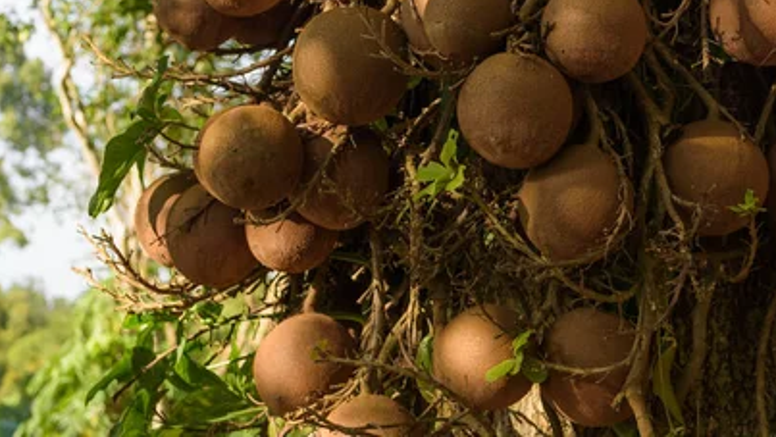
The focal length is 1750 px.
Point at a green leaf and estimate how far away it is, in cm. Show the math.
Pixel: (122, 162)
Edge pixels: (89, 216), (147, 122)
Apparent span = √((147 - 89)² + (216 - 122)²) = 110 px
Physical span ≈ 16.7 cm
Depth = focal length × physical span / apparent span = 1750 × 16.7 / 110 = 265.7 cm
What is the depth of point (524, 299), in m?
2.495
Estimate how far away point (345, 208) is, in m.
2.482
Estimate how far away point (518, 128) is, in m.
2.310
